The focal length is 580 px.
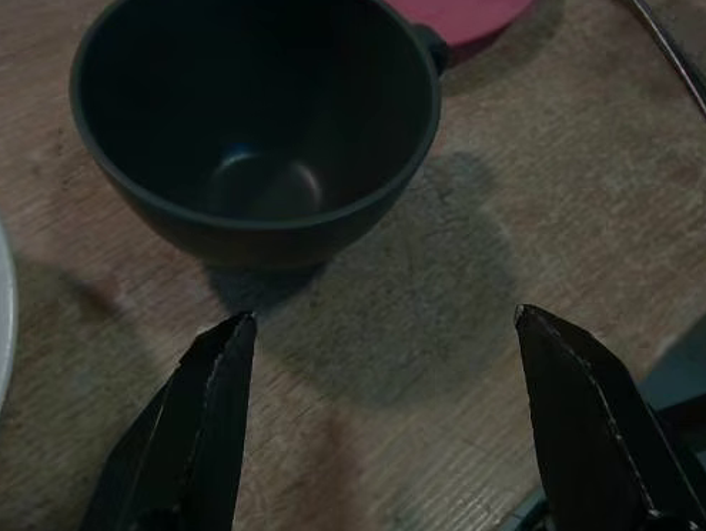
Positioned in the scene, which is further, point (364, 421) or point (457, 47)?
point (457, 47)

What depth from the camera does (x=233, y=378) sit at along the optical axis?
0.310 feet

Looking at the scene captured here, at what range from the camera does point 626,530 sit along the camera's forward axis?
69 millimetres

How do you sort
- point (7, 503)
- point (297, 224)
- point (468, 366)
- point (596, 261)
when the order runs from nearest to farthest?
1. point (297, 224)
2. point (7, 503)
3. point (468, 366)
4. point (596, 261)

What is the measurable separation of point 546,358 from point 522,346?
12mm

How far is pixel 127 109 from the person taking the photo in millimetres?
164

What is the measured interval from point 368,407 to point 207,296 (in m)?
0.07

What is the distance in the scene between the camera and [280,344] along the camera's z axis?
18.8 centimetres

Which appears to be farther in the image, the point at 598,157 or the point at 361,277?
the point at 598,157

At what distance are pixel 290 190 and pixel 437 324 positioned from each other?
0.07 metres

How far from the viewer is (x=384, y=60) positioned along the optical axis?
0.593ft

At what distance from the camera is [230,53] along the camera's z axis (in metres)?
0.19

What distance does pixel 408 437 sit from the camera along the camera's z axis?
0.597 feet

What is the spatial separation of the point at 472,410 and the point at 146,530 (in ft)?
0.47

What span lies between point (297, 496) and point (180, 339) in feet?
0.20

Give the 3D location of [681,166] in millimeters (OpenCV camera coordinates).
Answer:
(144, -44, 254)

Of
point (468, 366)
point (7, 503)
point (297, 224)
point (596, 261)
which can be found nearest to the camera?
point (297, 224)

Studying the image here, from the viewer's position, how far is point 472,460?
18.2 centimetres

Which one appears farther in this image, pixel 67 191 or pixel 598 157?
pixel 598 157

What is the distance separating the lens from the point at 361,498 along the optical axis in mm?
171

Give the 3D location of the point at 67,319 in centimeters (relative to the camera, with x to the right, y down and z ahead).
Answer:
(-9.1, 1.7, 18.1)

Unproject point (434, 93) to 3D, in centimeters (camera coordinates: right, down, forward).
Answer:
(2.3, -4.9, 16.3)

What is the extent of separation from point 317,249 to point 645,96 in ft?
0.67
